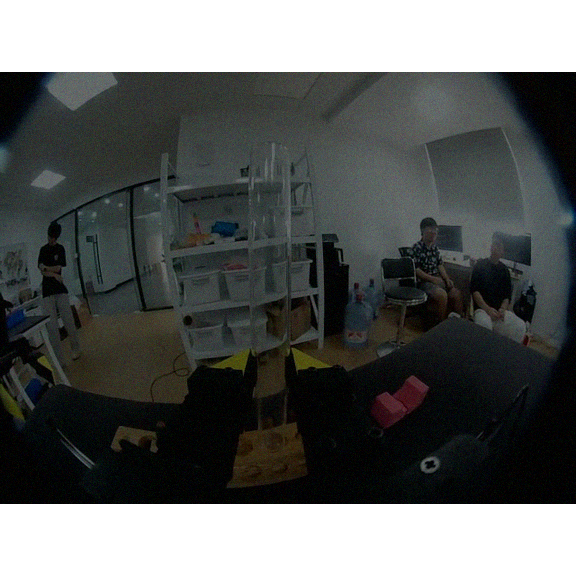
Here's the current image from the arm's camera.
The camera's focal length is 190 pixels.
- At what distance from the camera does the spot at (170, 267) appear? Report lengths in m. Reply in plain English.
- Roughly 1.2 meters.
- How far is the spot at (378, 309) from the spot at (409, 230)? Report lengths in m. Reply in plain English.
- roughly 1.2 meters
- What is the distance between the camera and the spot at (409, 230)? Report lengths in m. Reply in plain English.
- Estimated at 2.1 meters.
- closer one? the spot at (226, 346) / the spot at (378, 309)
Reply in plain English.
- Closer: the spot at (226, 346)
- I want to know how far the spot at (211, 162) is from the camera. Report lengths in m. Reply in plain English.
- Looks like 1.5 meters.
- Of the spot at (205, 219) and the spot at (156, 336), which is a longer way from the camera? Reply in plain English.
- That's the spot at (156, 336).
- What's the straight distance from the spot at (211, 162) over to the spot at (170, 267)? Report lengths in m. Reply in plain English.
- About 1.1 meters apart.
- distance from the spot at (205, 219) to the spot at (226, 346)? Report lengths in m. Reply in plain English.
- It comes to 1.2 meters.
